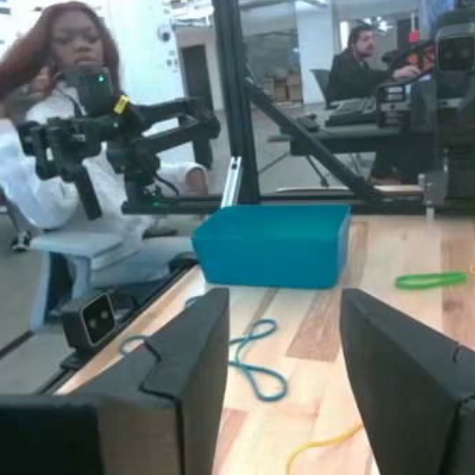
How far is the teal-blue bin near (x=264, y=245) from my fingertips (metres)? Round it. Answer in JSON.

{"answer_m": 0.42}

